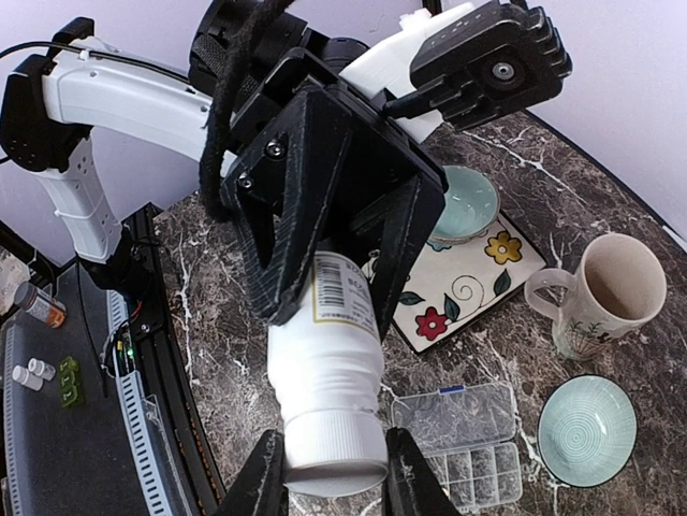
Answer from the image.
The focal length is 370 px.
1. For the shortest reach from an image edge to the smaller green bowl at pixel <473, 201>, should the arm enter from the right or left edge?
right
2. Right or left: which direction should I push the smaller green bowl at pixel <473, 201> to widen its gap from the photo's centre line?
right
